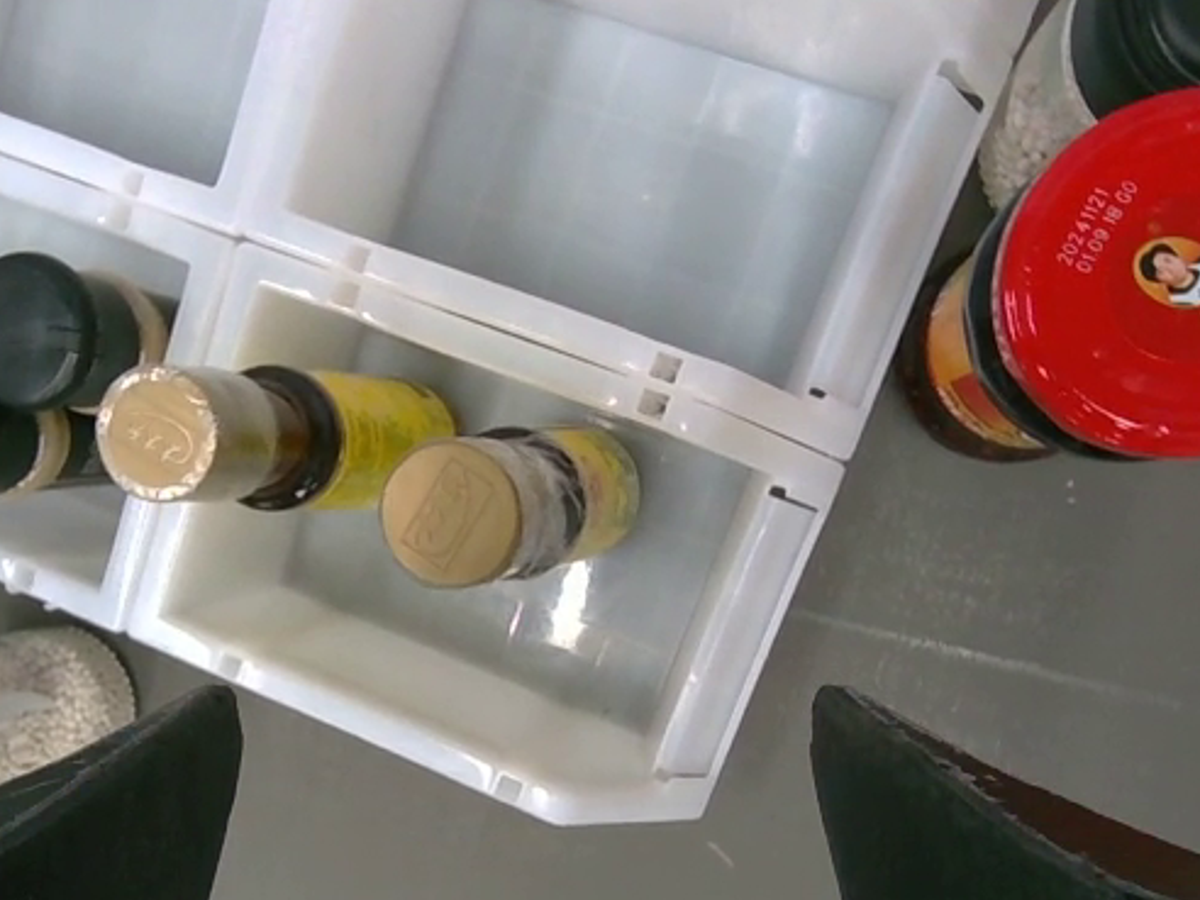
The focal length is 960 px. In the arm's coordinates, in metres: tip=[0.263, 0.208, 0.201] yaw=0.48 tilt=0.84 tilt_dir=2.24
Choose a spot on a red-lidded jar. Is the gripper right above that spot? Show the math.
Red-lidded jar: pixel (1137, 313)
Going straight down, the gripper lands at: (638, 607)
Offset right in the image ≈ 0.103 m
Offset up in the image ≈ 0.068 m
Image right, in the arm's axes = (cos(yaw), sin(yaw)) = (cos(0.48), sin(0.48)) = (0.887, 0.462)
Image up, in the arm's axes = (-sin(yaw), cos(yaw)) = (-0.462, 0.887)
Move = offset right · image right + offset up · image up = 0.103 · (0.887, 0.462) + 0.068 · (-0.462, 0.887) = (0.060, 0.108) m
New position = tip + move = (0.263, 0.208) + (0.060, 0.108) = (0.323, 0.316) m
Distance to move = √(0.060² + 0.108²) = 0.124 m
Lined up (within 0.02 m)? 0.124 ≥ 0.02, so no
